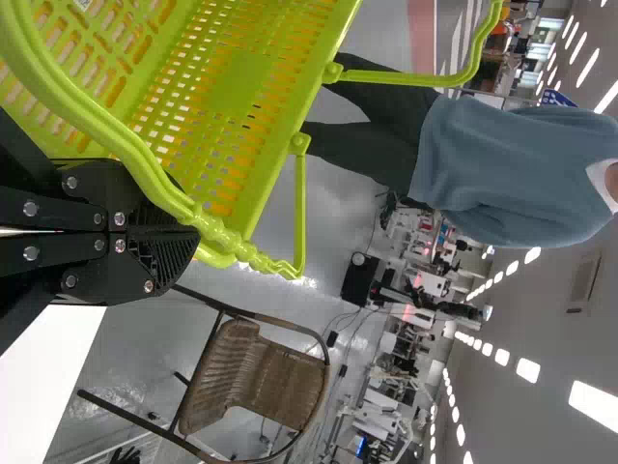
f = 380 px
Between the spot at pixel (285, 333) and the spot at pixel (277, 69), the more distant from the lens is the spot at pixel (285, 333).
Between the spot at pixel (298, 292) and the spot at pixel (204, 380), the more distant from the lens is the spot at pixel (298, 292).
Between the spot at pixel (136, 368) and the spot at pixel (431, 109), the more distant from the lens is the spot at pixel (136, 368).
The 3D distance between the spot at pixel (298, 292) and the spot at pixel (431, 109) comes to 215 centimeters.
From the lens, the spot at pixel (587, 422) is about 371 centimeters away.
